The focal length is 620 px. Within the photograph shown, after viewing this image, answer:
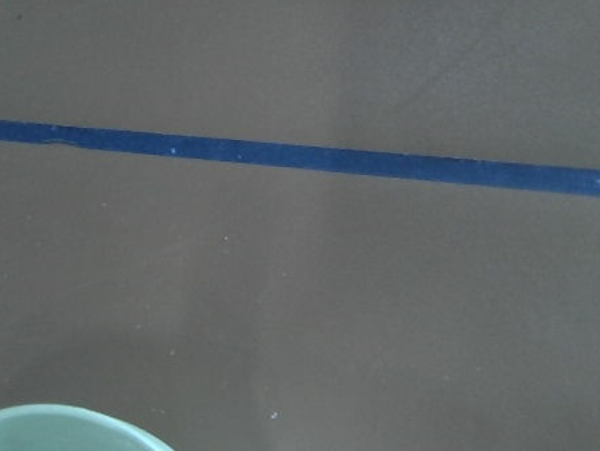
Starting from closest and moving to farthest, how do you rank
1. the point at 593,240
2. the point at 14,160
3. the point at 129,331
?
the point at 593,240 < the point at 129,331 < the point at 14,160

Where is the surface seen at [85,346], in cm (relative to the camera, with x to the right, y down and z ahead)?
(-9.1, 5.1, 25.9)

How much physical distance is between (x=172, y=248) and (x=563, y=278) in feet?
0.504

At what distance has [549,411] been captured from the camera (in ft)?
0.733

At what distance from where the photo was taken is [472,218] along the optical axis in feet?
0.797

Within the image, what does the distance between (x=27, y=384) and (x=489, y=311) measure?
193mm

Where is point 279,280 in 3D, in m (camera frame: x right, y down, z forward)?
(-0.008, 0.022, 0.251)

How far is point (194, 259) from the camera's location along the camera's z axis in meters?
0.259

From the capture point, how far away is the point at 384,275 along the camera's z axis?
244 mm

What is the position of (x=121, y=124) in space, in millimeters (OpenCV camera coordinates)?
(-80, -45, 279)

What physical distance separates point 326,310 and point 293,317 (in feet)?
0.043

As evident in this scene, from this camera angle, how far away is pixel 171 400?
24.8 centimetres

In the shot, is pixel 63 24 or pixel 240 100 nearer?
pixel 240 100

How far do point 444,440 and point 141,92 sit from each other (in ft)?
0.635

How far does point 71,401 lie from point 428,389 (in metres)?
0.146

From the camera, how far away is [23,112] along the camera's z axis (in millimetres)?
289

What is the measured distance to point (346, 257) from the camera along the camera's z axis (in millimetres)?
248

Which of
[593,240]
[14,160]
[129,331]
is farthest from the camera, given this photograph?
[14,160]

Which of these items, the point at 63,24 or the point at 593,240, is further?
the point at 63,24

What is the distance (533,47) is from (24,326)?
241 millimetres

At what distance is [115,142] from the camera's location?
0.277 m

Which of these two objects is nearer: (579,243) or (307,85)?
(579,243)

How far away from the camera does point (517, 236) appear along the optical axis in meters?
0.239
